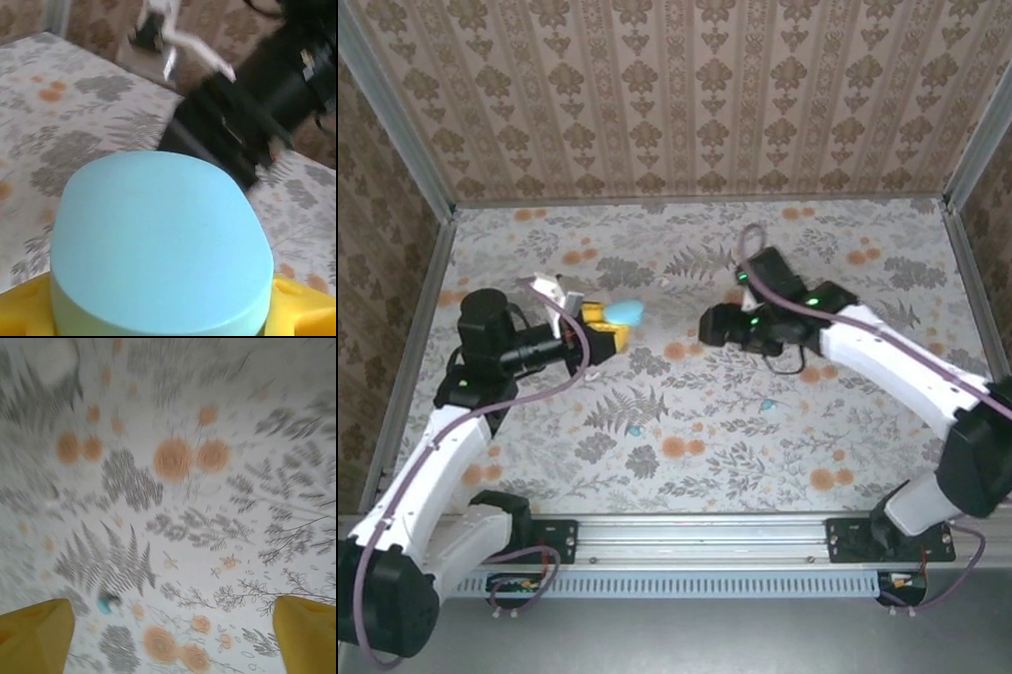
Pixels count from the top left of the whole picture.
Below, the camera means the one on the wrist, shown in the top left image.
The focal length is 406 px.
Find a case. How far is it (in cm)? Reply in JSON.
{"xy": [161, 271], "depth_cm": 6.5}
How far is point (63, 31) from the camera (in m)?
0.930
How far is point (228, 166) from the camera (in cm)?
21.5
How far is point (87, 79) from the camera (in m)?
0.755
